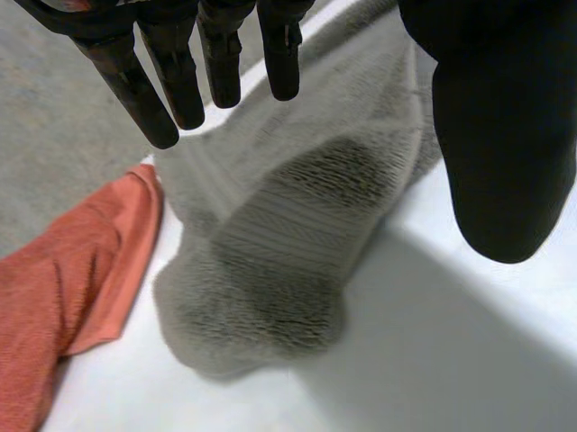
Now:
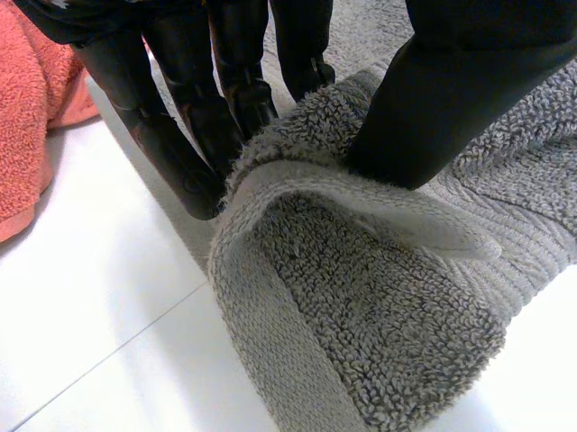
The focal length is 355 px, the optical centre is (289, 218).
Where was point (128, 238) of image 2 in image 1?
out of view
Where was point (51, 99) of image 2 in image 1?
[65, 332]
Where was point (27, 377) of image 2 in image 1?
out of view
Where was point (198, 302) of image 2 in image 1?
out of view
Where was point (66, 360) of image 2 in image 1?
out of view
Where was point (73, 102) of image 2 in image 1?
[82, 330]
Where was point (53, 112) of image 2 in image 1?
[65, 343]
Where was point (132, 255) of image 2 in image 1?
out of view
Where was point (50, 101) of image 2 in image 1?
[63, 334]
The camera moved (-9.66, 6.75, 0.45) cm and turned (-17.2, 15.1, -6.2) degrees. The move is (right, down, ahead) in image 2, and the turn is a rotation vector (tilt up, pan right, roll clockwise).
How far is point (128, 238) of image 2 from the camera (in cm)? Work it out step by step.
Same point in image 1: out of view, so can't triangulate
Estimated depth ~ 18.4 cm
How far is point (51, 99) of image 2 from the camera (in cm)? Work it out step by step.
Same point in image 1: (65, 332)
Lens distortion: small
With the camera's turn undone = (65, 332) rotated by (17.2, -15.1, 6.2) degrees = (-89, 200)
Shift in x = -89 - 51 = -140 px
Pixels from centre = -89 - 289 = -378 px
Depth = (focal length * move right - pixels from centre * move ahead) / shift = (355 * (-9.66) - (-378) * 0.45) / (-140) = (-3429.3 - (-170.1)) / (-140) = -3259.2 / (-140) = 23.3 cm
